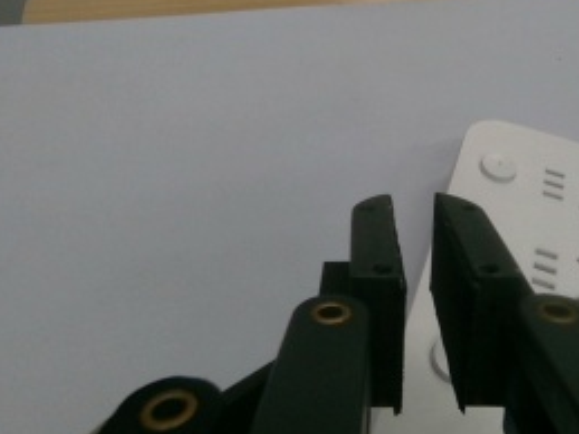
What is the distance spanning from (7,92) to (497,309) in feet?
0.878

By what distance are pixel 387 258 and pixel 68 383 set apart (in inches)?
5.11

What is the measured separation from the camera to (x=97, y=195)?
218mm

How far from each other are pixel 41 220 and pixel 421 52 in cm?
21.8

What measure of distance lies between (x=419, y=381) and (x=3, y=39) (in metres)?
0.291

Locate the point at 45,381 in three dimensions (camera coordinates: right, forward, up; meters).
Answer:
(-0.076, 0.167, -0.052)

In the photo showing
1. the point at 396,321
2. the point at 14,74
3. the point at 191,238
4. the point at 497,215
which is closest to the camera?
the point at 396,321

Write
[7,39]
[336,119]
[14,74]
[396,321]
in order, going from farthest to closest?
[7,39] > [14,74] > [336,119] > [396,321]

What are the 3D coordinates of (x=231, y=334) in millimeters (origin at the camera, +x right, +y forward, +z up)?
(-19, 174, -41)

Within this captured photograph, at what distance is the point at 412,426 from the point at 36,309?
0.442 feet

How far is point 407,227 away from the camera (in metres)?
0.202

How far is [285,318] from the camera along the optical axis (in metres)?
0.177

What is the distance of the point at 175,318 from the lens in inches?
7.05

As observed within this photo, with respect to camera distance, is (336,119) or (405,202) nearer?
(405,202)

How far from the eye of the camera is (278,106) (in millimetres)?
254

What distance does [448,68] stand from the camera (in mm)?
275

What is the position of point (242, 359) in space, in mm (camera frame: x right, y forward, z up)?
(-15, 168, -48)

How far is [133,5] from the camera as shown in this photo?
1.170 feet

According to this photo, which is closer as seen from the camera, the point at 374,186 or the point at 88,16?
the point at 374,186

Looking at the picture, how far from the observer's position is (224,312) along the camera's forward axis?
18.0cm

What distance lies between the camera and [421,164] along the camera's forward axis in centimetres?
22.5

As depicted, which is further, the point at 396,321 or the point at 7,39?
the point at 7,39

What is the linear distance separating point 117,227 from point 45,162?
5.3 centimetres
